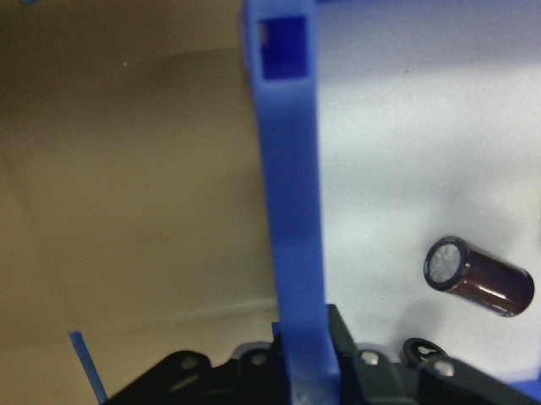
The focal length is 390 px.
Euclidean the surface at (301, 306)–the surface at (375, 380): 2.9 centimeters
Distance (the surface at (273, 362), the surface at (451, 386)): 4.6 centimeters
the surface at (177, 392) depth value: 9.8 centimeters
